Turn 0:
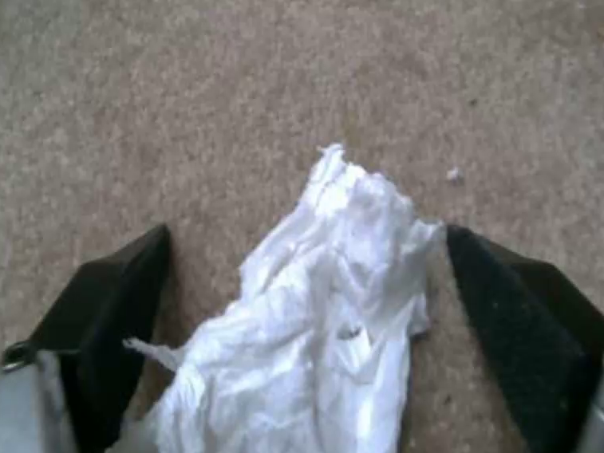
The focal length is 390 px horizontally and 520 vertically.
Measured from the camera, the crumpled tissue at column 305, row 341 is 10 centimeters away.
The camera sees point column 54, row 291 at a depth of 12 centimeters.
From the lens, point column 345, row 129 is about 15 centimeters away.
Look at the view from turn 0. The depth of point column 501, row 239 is 13 centimeters.
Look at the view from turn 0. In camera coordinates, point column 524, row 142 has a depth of 15 centimeters.
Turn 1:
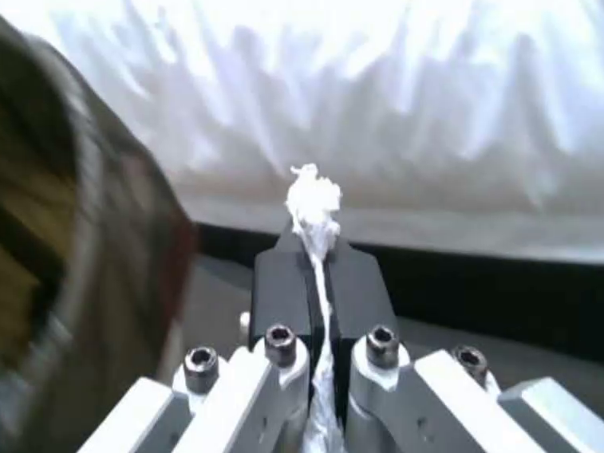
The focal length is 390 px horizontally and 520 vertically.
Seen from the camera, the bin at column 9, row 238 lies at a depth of 34 centimeters.
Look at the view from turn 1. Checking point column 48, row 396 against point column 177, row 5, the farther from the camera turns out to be point column 177, row 5.
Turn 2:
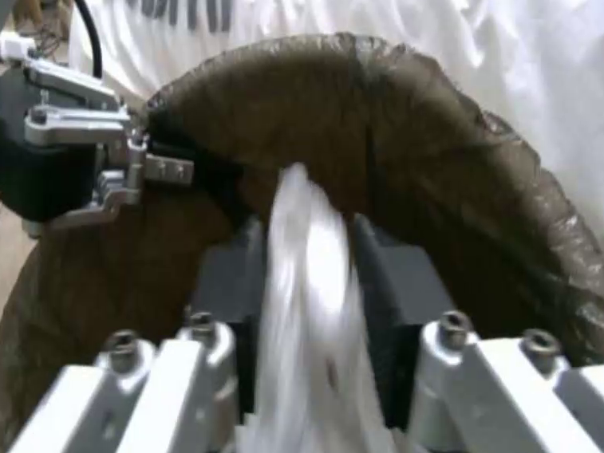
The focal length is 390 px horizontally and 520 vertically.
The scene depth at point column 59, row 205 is 20 centimeters.
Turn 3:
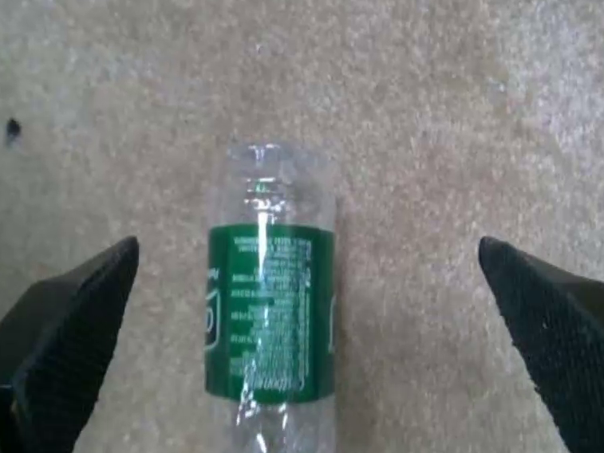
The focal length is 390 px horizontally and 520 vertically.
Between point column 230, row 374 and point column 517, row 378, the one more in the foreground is point column 230, row 374.
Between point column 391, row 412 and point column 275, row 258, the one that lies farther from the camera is point column 391, row 412.
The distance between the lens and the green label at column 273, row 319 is 16 centimeters.
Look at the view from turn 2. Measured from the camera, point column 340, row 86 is 19 centimeters away.
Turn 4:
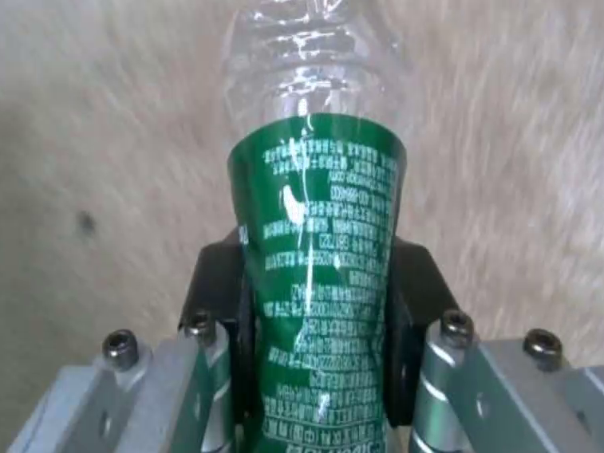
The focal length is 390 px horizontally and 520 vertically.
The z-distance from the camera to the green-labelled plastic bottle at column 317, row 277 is 10 centimeters.
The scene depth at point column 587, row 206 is 25 centimeters.
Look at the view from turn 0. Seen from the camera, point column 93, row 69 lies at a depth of 15 centimeters.
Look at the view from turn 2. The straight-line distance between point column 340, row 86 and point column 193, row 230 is 12 centimeters.
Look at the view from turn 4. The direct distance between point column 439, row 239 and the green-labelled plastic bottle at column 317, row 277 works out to 17 centimeters.
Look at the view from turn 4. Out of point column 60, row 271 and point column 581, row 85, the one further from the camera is point column 581, row 85.
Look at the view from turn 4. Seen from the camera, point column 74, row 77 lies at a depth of 26 centimeters.
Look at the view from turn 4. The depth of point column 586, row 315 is 24 centimeters.
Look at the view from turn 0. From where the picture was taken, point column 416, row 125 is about 15 centimeters away.
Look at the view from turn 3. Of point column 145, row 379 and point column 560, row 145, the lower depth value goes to point column 145, row 379.
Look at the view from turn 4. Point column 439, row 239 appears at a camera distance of 24 centimeters.
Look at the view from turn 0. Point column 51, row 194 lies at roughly 13 centimeters from the camera.
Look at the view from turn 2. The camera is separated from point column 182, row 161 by 22 centimeters.
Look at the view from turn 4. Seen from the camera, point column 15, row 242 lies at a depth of 24 centimeters.
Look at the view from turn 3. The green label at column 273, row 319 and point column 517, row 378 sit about 15 centimeters from each other.
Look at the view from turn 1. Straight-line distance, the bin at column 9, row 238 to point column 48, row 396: 22 centimeters.
